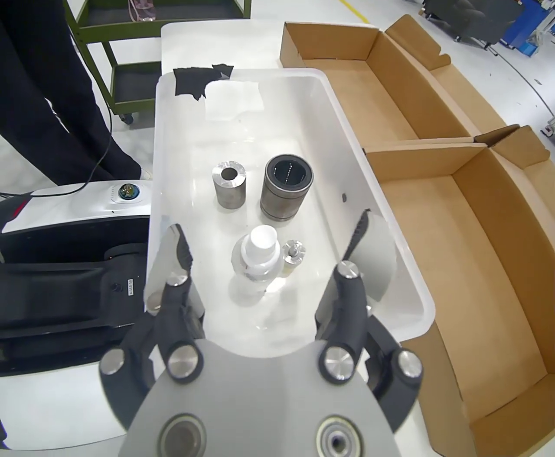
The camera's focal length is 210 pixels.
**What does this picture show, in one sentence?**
It shows a gripper above a white plastic bin holding a few metal cylindrical parts and a small white-capped bottle, with open cardboard boxes alongside.

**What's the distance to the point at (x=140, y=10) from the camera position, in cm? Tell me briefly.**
From the viewpoint of this photo, the point at (x=140, y=10) is 77.2 cm away.

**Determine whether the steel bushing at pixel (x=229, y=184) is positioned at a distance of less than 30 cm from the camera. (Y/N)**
Y

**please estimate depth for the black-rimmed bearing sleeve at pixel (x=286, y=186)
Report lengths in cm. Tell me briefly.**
In camera coordinates, the black-rimmed bearing sleeve at pixel (x=286, y=186) has a depth of 20.9 cm.

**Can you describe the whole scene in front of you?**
My gripper's two fingers reach over a white bin that contains metal cylindrical parts, a bottle with a white cap, and white and black pieces of material at the far end. Open, empty-looking cardboard boxes sit to the right, and a black and silver piece of equipment is on the left. Someone in dark trousers stands near a green cart in the background.

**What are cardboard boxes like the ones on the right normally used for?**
Packing, storing or shipping items.

